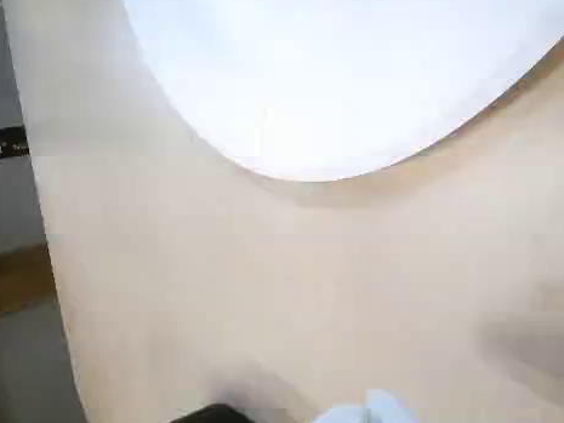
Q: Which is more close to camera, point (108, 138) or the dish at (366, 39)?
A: dish at (366, 39)
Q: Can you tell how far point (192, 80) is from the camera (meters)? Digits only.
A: 0.159
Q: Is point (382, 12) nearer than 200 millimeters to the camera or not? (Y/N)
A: Y
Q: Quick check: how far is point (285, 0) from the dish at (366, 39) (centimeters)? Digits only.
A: 3.2
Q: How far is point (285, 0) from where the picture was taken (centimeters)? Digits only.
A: 12.5
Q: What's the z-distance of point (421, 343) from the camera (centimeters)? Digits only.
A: 12.7
